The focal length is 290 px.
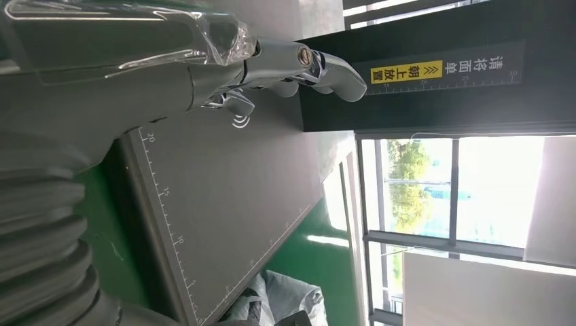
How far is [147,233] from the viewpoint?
22.1cm

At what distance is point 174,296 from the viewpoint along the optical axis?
238 millimetres

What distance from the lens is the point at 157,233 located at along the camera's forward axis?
8.79 inches

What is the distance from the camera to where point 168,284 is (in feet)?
0.77
